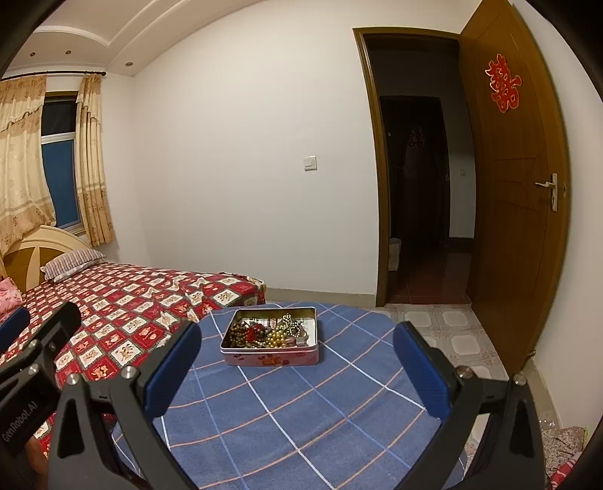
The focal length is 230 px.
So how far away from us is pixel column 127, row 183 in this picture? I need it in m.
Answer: Estimated at 2.016 metres.
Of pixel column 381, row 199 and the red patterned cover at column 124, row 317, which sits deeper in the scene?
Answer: It's pixel column 381, row 199.
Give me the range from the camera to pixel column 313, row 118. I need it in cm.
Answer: Close to 135.8 centimetres.
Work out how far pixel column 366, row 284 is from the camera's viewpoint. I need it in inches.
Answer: 64.6 inches.
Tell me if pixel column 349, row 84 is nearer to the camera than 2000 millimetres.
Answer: Yep.
